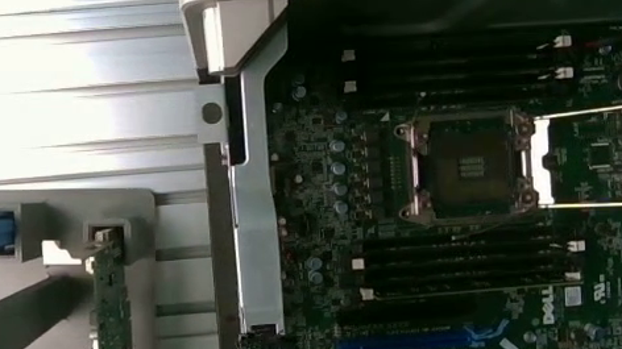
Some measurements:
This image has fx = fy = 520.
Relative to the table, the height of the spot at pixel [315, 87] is 18 mm.
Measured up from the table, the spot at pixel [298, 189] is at 18 mm.
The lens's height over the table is 368 mm.
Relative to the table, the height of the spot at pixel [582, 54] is 17 mm.
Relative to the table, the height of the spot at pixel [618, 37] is 21 mm.
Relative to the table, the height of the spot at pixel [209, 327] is 0 mm.
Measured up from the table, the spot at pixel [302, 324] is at 16 mm.
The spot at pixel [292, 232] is 20 mm above the table.
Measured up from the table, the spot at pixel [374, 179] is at 23 mm.
